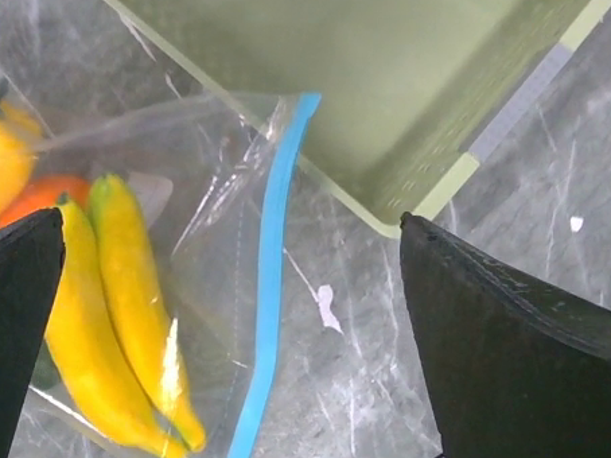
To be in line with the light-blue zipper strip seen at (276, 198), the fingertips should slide 1.7 cm to the right.
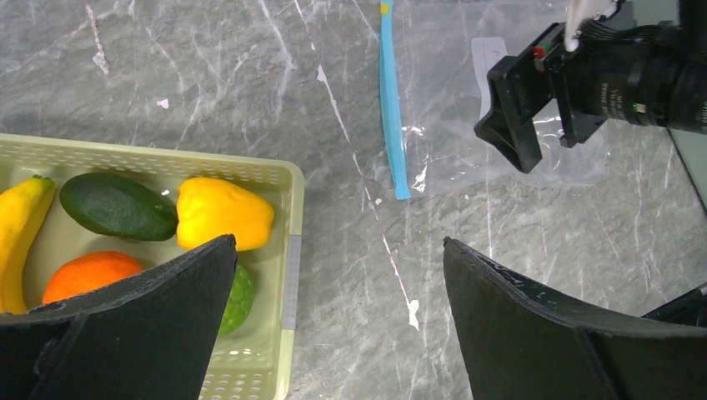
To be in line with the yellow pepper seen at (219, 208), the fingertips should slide 11.2 cm to the left.
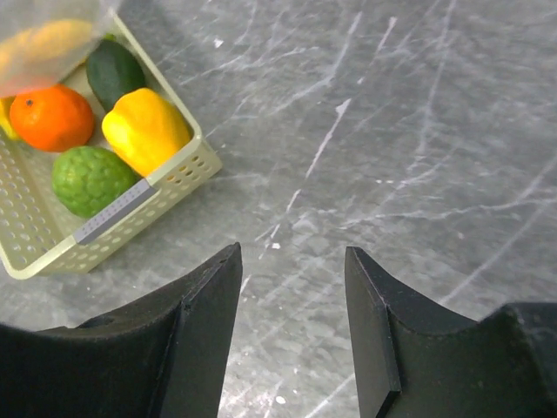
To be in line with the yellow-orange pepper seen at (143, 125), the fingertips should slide 15.3 cm to the left.
